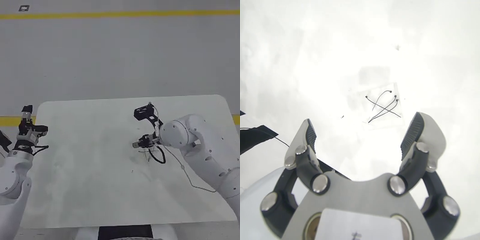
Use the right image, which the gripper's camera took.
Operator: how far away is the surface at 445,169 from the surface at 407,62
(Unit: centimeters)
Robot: About 28.0 cm apart.
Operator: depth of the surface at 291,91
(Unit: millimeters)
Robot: Roughly 293 mm.
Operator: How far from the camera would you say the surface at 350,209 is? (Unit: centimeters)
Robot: The camera is 5.2 cm from the surface at 350,209.
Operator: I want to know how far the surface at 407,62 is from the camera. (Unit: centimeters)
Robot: 19.9 cm, roughly.
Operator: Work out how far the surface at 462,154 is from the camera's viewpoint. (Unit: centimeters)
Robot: Around 24.3 cm.
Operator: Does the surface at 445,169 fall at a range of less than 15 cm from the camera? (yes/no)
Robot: no
